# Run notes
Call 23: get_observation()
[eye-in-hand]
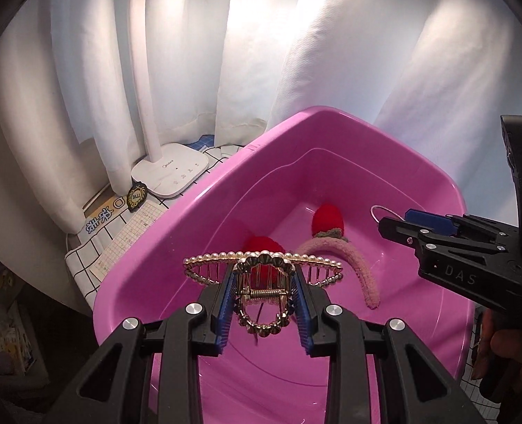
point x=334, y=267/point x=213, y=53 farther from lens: point x=213, y=53
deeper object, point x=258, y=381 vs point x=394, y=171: point x=394, y=171
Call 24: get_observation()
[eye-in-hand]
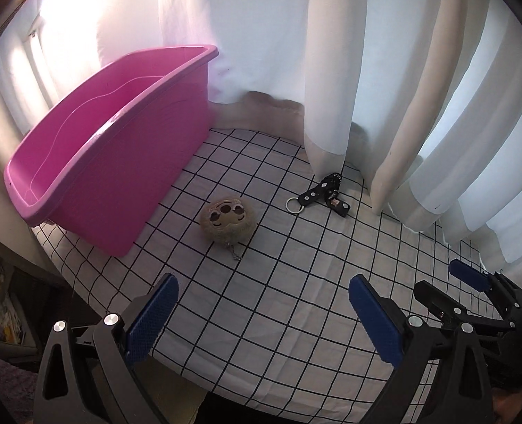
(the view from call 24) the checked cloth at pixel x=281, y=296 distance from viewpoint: 26.6 cm
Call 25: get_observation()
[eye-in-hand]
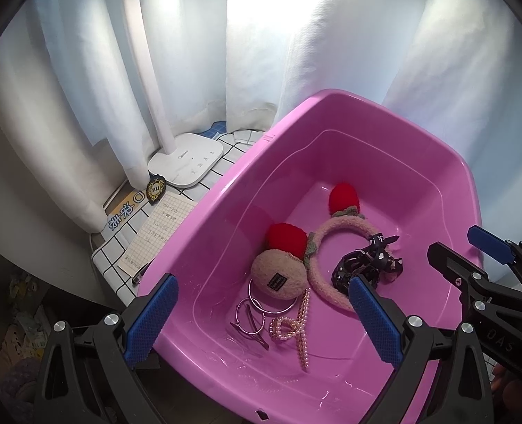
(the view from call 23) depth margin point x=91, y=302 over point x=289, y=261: 11.5 cm
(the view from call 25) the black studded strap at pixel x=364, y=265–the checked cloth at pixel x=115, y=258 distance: 41.3 cm
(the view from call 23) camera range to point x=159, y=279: 13.0 cm
